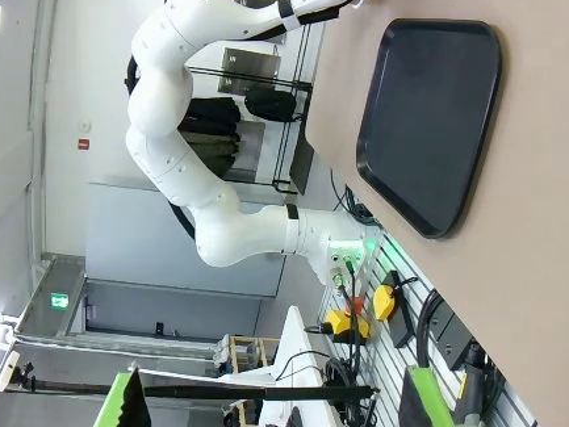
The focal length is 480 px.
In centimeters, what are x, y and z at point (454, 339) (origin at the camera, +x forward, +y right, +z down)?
(69.1, 26.7, 19.3)

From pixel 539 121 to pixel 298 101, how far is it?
4.020m

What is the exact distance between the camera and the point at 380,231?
1.022m

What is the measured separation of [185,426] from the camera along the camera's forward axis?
11.386 ft

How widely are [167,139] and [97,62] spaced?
11.660ft

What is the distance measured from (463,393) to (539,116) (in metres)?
0.397

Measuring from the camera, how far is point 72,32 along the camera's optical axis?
3.745 meters

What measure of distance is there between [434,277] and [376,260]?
47.8cm

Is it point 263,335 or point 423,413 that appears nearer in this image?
point 423,413

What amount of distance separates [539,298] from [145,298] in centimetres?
485.0

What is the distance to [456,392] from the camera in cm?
67.9

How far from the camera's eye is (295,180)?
4.528m

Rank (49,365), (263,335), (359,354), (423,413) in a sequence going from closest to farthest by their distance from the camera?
(423,413) → (359,354) → (49,365) → (263,335)

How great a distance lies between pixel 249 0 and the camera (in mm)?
3979

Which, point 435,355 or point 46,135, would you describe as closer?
point 435,355

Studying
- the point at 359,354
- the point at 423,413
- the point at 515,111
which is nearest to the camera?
the point at 423,413

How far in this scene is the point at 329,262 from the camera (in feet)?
3.507

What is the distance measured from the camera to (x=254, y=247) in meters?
1.028

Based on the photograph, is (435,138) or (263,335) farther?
(263,335)

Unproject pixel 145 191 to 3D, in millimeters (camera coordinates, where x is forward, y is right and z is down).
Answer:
(4045, -1220, -206)

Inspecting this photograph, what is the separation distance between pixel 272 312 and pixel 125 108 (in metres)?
2.429

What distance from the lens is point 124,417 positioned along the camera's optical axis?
11.0 cm

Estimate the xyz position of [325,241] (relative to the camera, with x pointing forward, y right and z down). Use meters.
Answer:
(1.055, 0.091, 0.061)
